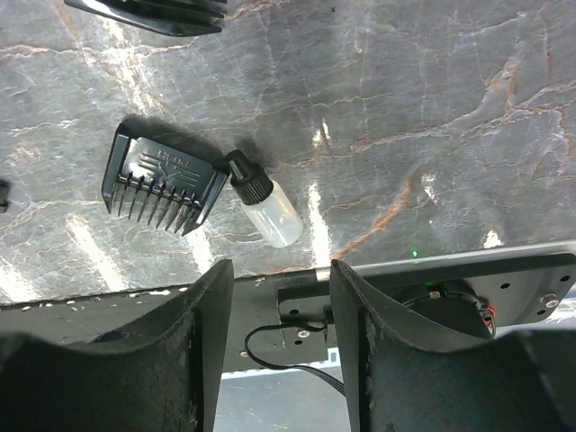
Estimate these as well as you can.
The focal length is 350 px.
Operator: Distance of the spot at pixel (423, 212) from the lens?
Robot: About 19.5 cm
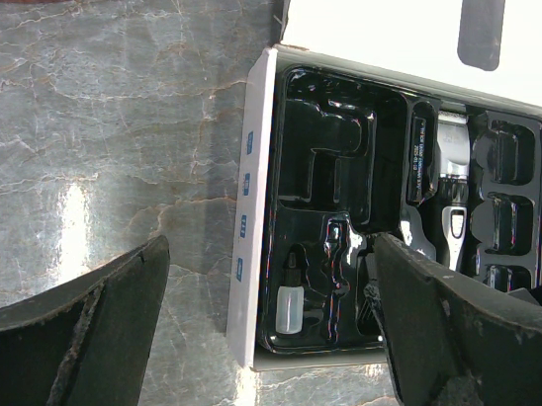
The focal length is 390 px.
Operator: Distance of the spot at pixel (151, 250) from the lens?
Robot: About 12.8 cm
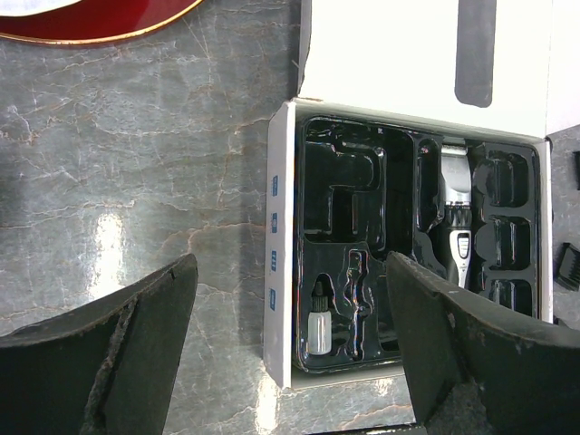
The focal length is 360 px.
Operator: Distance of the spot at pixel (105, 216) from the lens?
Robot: About 26.5 cm
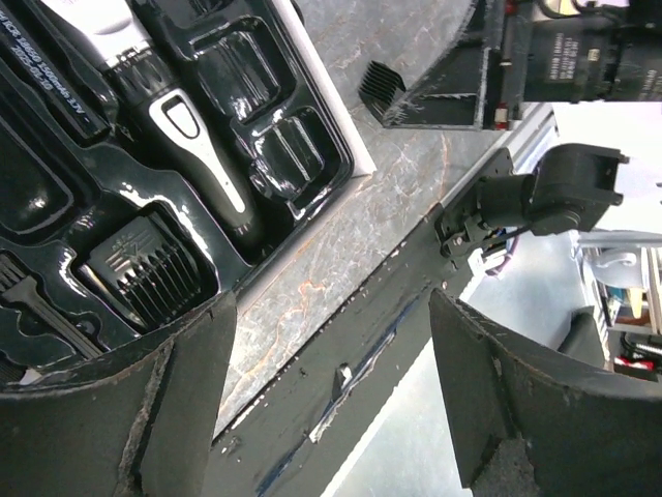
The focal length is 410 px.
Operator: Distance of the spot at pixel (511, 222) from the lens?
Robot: About 47.2 cm
